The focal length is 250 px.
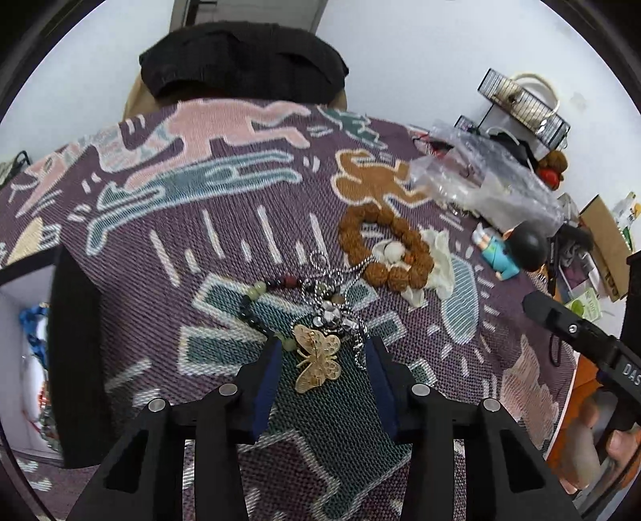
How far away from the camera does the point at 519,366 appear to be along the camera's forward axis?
0.635 ft

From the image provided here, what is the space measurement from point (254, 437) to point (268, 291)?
11.3cm

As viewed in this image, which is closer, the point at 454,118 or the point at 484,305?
the point at 484,305

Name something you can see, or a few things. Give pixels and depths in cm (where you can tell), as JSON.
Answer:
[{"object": "black jacket", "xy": [240, 60]}, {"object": "silver chain", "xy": [334, 310]}, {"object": "black jewelry box", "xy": [69, 352]}, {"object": "gold butterfly pendant", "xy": [318, 357], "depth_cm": 14.4}, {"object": "brown bead bracelet", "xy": [385, 249]}, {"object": "wire basket", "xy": [521, 100]}]

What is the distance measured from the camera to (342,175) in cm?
26.9

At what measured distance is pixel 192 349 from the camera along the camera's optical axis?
13.1cm

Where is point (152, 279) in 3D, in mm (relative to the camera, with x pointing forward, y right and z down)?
(145, -120, 0)

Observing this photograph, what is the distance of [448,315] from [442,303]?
12 mm

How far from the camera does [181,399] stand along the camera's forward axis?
11.3cm

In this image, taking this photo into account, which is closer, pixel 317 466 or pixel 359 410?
pixel 317 466

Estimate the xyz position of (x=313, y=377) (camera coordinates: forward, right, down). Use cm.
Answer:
(14.0, -0.6, 5.9)

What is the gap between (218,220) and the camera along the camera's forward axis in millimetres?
187

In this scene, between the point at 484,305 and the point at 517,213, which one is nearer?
the point at 484,305

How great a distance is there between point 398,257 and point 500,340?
14.7cm

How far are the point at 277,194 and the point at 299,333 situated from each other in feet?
0.455

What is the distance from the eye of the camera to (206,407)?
0.213 feet

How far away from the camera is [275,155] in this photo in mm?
259

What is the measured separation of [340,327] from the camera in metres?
0.155
